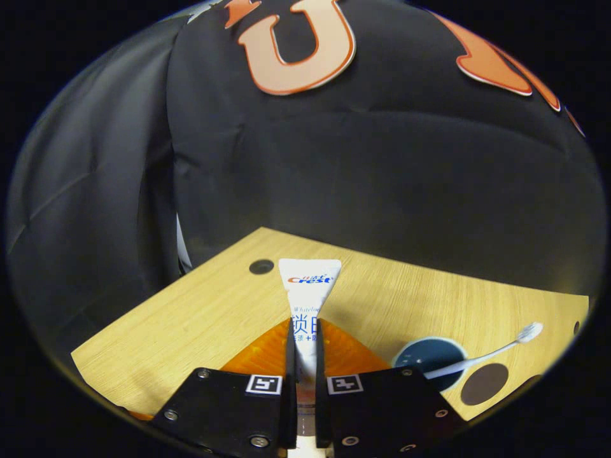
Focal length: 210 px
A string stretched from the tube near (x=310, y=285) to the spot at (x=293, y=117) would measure 295 mm.
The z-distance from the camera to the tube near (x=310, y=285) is 152 mm.
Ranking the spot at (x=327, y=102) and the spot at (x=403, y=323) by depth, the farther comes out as the spot at (x=403, y=323).
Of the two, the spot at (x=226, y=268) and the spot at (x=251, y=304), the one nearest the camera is the spot at (x=251, y=304).
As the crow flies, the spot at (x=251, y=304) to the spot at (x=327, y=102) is 417 mm.
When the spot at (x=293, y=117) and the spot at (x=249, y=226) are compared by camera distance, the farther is the spot at (x=249, y=226).
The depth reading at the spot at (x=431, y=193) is 267 mm.
